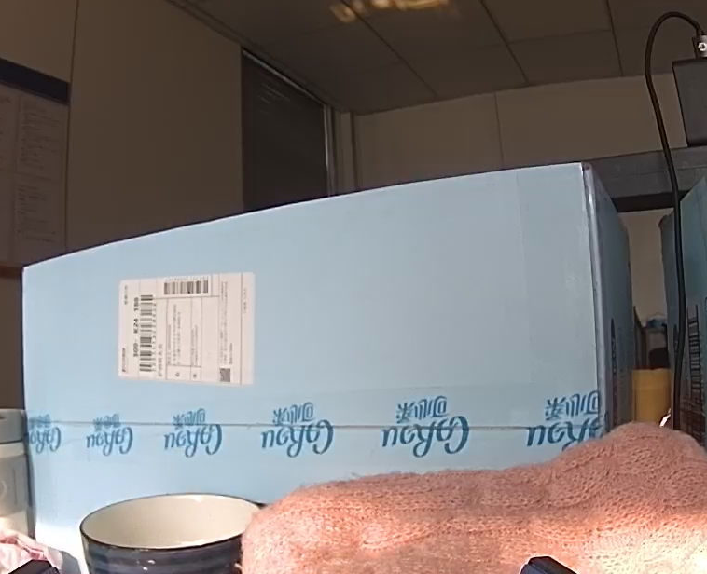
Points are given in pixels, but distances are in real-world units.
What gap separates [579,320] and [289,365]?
0.614ft

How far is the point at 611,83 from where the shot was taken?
13.320 feet

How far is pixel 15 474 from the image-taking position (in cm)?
54.8

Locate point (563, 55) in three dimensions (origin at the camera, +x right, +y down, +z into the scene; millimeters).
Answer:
(1241, -1391, 3837)

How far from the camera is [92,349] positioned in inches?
21.10

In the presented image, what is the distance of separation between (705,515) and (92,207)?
2634mm

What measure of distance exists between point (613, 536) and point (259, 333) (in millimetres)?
280

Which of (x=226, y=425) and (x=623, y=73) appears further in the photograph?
(x=623, y=73)

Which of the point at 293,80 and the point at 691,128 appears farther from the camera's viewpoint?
the point at 293,80

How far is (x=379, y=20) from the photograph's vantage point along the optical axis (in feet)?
11.372

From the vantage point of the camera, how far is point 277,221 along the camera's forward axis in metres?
0.458

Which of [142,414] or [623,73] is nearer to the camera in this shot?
[142,414]

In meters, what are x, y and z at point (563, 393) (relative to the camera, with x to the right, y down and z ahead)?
(0.113, 0.054, 0.358)

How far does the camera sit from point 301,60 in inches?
153.39

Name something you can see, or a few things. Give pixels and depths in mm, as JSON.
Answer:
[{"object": "pink knit", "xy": [487, 573], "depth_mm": 211}]

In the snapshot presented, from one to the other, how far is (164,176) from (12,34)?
38.30 inches

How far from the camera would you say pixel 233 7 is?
10.692 ft

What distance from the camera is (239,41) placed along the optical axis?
3.597m
